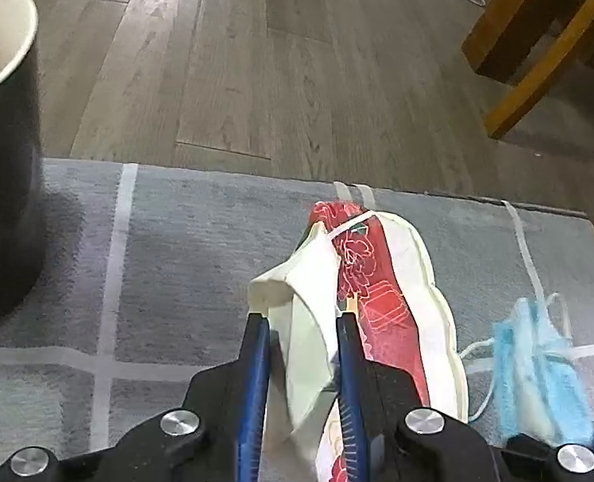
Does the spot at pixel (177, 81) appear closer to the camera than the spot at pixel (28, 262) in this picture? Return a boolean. False
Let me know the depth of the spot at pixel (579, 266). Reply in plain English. Seen from the camera, the spot at pixel (579, 266) lies at a depth of 0.313 m.
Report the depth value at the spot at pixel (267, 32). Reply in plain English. The spot at pixel (267, 32) has a depth from the camera of 0.758 m.
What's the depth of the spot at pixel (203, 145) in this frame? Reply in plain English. Looking through the camera, the spot at pixel (203, 145) is about 0.576 m away.
